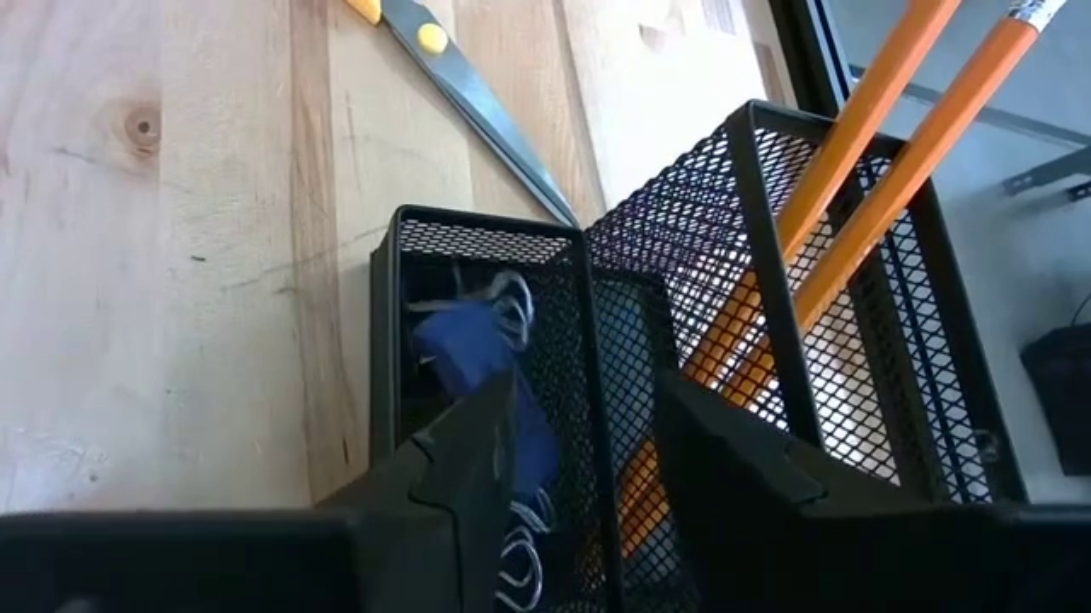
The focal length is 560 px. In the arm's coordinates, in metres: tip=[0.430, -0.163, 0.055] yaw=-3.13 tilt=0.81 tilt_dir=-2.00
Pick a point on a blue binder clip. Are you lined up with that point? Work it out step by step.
Blue binder clip: pixel (464, 348)
Spot straight below the gripper: (487, 432)
Offset right in the picture ≈ -0.018 m
Offset up in the picture ≈ 0.016 m
Picture right, in the arm's axes = (cos(yaw), sin(yaw)) = (cos(-3.13), sin(-3.13)) = (-1.000, -0.012)
Picture up, in the arm's axes = (-sin(yaw), cos(yaw)) = (0.012, -1.000)
Move = offset right × picture right + offset up × picture up = -0.018 × (-1.000, -0.012) + 0.016 × (0.012, -1.000) = (0.018, -0.016) m
Goal = tip + move = (0.430, -0.163) + (0.018, -0.016) = (0.448, -0.179) m
Length of the move = √(0.018² + (-0.016)²) = 0.024 m
Lined up (within 0.02 m)? 0.024 ≥ 0.02, so no
